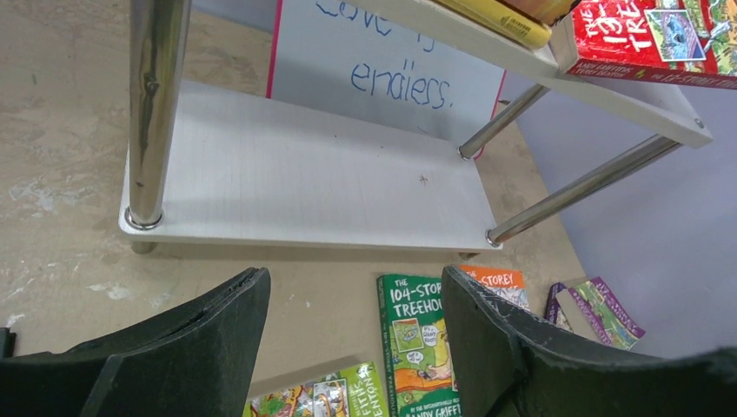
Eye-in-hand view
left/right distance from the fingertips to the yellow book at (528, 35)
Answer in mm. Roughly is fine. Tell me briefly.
From here, 94 mm right.
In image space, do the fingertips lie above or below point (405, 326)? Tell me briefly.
The fingertips appear above point (405, 326) in the 2D image.
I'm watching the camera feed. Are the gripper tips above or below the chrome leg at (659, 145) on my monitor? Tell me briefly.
In the shot, the gripper tips are below the chrome leg at (659, 145).
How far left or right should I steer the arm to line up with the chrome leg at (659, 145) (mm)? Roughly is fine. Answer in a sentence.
My estimate is 301 mm right.
